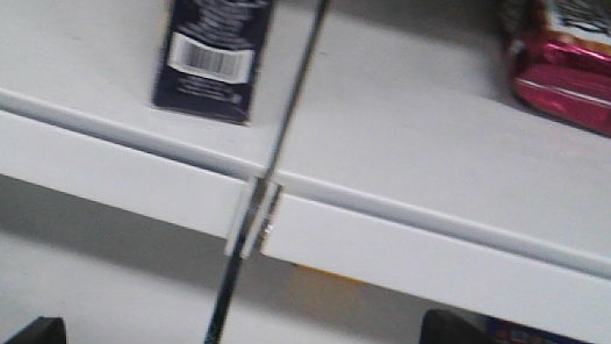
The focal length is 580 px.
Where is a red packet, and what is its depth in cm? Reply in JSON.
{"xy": [562, 47], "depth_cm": 25.7}
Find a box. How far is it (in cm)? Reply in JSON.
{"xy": [214, 28], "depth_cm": 21.3}
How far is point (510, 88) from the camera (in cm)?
30.2
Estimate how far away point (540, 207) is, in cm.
23.8
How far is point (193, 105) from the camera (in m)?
0.243
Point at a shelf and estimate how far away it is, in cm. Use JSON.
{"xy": [23, 47], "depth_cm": 25.9}
